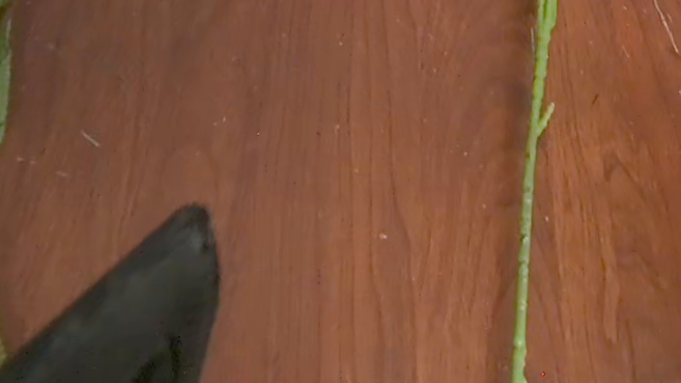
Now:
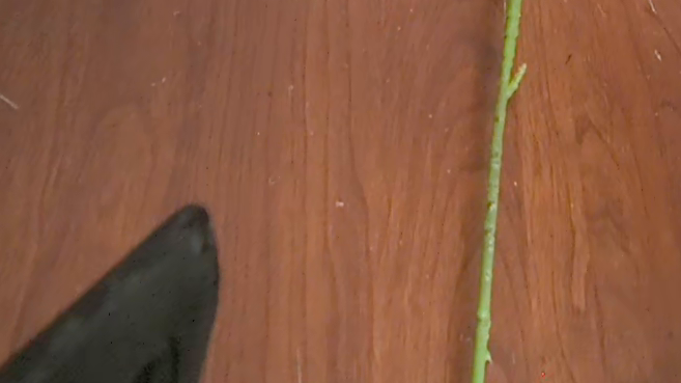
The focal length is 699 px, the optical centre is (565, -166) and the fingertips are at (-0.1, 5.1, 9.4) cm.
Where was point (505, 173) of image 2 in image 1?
[537, 208]
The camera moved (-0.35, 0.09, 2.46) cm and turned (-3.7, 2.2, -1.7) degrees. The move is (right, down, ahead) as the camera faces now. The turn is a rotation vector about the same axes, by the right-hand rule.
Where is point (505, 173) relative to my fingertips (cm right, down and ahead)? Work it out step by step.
In image 1: (537, 208)
Lens distortion: small, but non-square pixels can throw off triangulation
Depth ≈ 30.1 cm
Right of the camera ≈ -2.6 cm
Down from the camera ≈ 13.6 cm
Offset = (right, down, depth) - fingertips = (-2.6, 13.6, 30.1) - (-0.1, 5.1, 9.4) = (-2.5, 8.5, 20.7) cm
Would closing now pinch that exact spot? no
